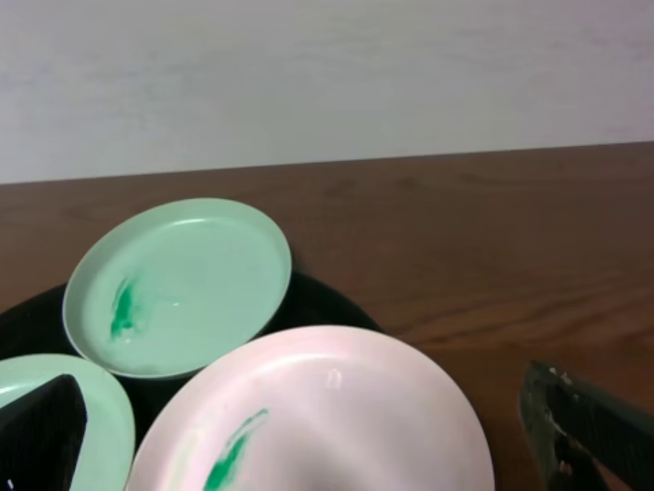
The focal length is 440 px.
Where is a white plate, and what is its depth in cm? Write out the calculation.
Location: (324, 409)
Edge pixels: (165, 408), (472, 408)
Size in the image = 472 − 165 = 307 px
Physical size ≈ 17.3 cm
Depth = focal length × physical size / size in the image = 440 × 17.3 / 307 = 24.8 cm
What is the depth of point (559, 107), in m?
0.546
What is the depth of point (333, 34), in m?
0.514
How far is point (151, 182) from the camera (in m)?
0.608
